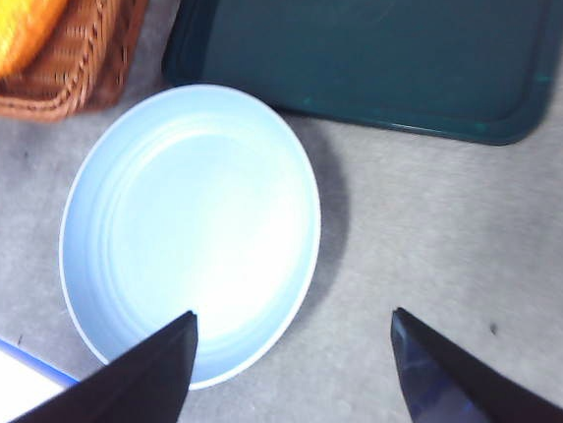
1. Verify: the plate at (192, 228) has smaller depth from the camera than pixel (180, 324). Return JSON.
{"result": false}
